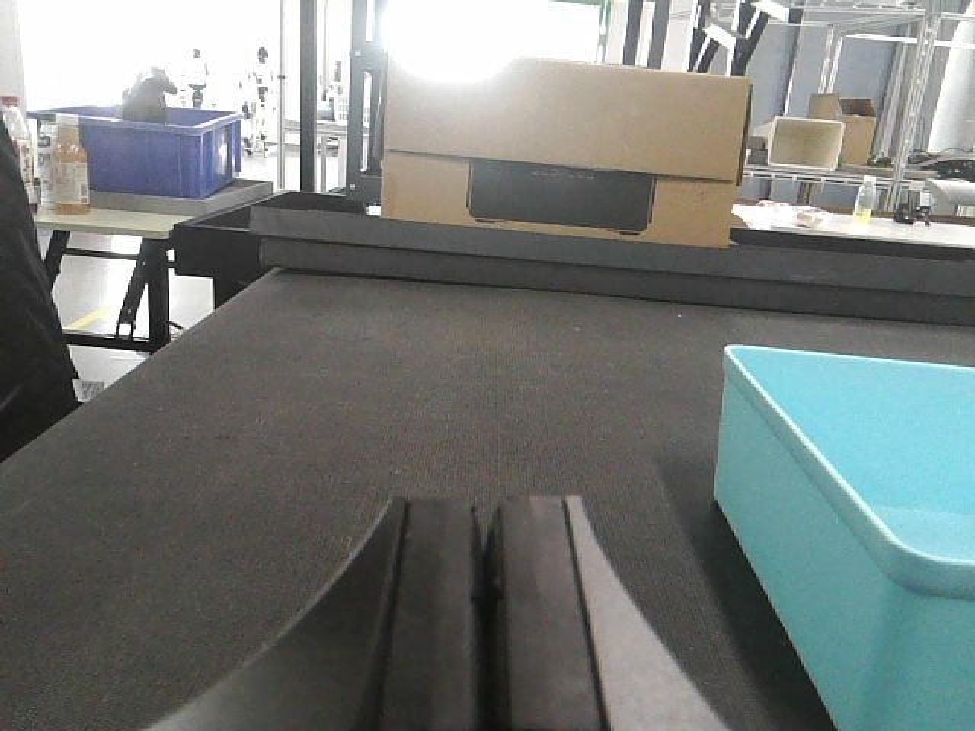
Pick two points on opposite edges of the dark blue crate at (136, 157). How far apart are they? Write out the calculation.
Actual size ≈ 13.6 cm
Edge pixels: (136, 194), (137, 123)
Apparent size = √((137 − 136)² + (194 − 123)²) = 71 px
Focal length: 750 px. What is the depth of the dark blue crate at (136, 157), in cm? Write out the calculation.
Distance = focal length × actual size / apparent size = 750 × 13.6 / 71 = 143.7 cm
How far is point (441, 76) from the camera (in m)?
0.924
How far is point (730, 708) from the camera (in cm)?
31.4
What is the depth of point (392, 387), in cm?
62.7
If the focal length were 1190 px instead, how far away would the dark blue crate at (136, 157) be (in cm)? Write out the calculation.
Distance = focal length × actual size / apparent size = 1190 × 13.6 / 71 = 227.9 cm
